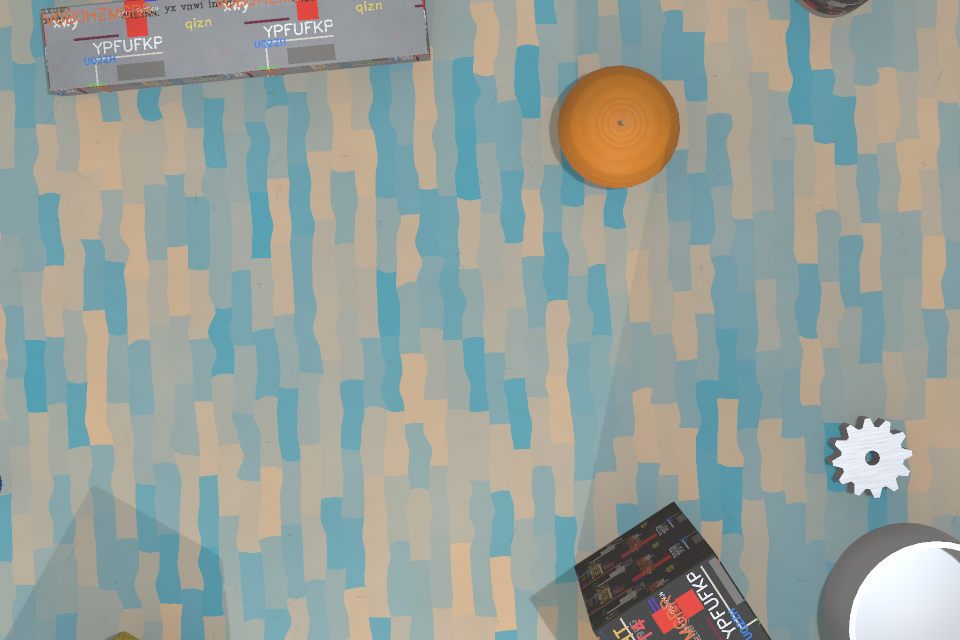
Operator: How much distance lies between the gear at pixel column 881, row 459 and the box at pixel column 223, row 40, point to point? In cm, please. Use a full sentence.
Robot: Between the gear at pixel column 881, row 459 and the box at pixel column 223, row 40, the distance is 39.8 cm.
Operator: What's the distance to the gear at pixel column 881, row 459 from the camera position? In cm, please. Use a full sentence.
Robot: The depth at the gear at pixel column 881, row 459 is 111.6 cm.
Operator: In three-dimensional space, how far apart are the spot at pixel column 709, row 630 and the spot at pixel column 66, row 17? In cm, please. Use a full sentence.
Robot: distance from the spot at pixel column 709, row 630 to the spot at pixel column 66, row 17 is roughly 45.0 cm
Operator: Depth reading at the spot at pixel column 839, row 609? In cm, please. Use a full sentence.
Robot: The z-distance from the camera to the spot at pixel column 839, row 609 is 109.1 cm.
